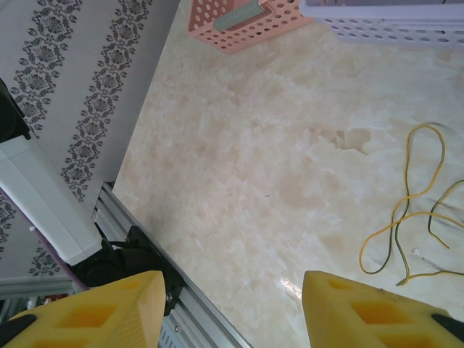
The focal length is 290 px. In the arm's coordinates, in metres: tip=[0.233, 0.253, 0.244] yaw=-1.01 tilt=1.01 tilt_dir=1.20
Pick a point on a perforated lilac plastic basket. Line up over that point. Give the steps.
Perforated lilac plastic basket: pixel (413, 23)
Going straight down, the gripper lands at: (409, 270)
Error right in the picture ≈ 0.051 m
Error up in the picture ≈ 0.189 m
Picture right, in the arm's axes = (cos(yaw), sin(yaw)) = (cos(-1.01), sin(-1.01)) = (0.532, -0.847)
Picture up, in the arm's axes = (-sin(yaw), cos(yaw)) = (0.847, 0.532)
Move = error right × picture right + error up × picture up = 0.051 × (0.532, -0.847) + 0.189 × (0.847, 0.532) = (0.187, 0.057) m
Goal = tip + move = (0.233, 0.253) + (0.187, 0.057) = (0.420, 0.310) m
Length of the move = √(0.187² + 0.057²) = 0.195 m
Lined up before the move (within 0.02 m)? 0.195 ≥ 0.02, so no
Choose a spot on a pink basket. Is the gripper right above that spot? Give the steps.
Pink basket: pixel (280, 17)
Going straight down, the gripper lands at: (409, 270)
Error right in the picture ≈ -0.086 m
Error up in the picture ≈ 0.315 m
Picture right, in the arm's axes = (cos(yaw), sin(yaw)) = (cos(-1.01), sin(-1.01)) = (0.532, -0.847)
Picture up, in the arm's axes = (-sin(yaw), cos(yaw)) = (0.847, 0.532)
Move = error right × picture right + error up × picture up = -0.086 × (0.532, -0.847) + 0.315 × (0.847, 0.532) = (0.221, 0.240) m
Goal = tip + move = (0.233, 0.253) + (0.221, 0.240) = (0.454, 0.493) m
Length of the move = √(0.221² + 0.240²) = 0.326 m
Lined up (within 0.02 m)? 0.326 ≥ 0.02, so no
